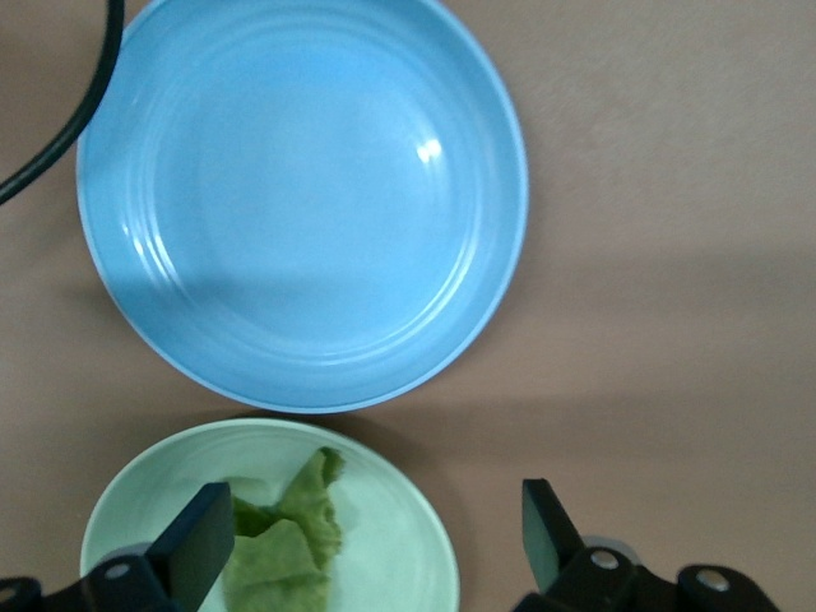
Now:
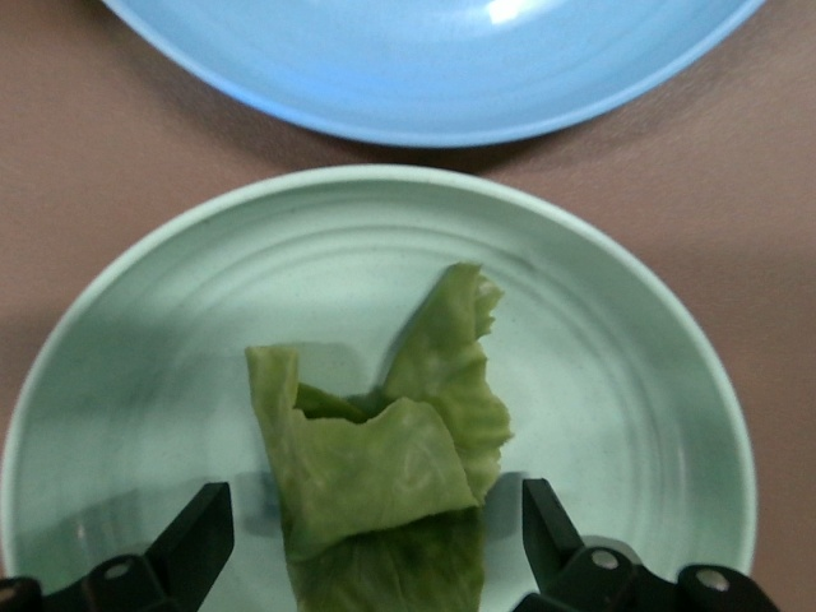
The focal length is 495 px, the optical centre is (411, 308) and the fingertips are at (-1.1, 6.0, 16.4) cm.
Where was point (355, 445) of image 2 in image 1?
[254, 546]
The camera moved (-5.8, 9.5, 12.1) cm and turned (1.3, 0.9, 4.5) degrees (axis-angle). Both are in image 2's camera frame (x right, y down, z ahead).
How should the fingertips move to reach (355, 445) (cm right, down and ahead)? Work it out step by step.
Same point in image 1: (254, 546)
Lens distortion: small
With the camera's turn undone = (254, 546) rotated by (-1.3, -0.9, -4.5) degrees = (263, 573)
Parallax in y = 573 − 445 = 128 px
Pixels from centre = 573 − 308 = 265 px
Depth = (focal length × move down − pixels from centre × move ahead) ÷ parallax = (495 × 9.5 − 265 × 12.1) ÷ 128 = (4702.5 − 3206.5) ÷ 128 = 1496 ÷ 128 = 11.7 cm
Right of the camera = (x − centre x) × depth ÷ focal length = (355 − 411) × 11.7 ÷ 495 = -1.3 cm
Down from the camera = (y − centre y) × depth ÷ focal length = (445 − 308) × 11.7 ÷ 495 = 3.2 cm
Offset = (right, down, depth) − fingertips = (-1.3, 3.2, 11.7) − (-1.1, 6.0, 16.4) = (-0.2, -2.8, -4.7) cm
Would the fingertips close on that exact spot? no
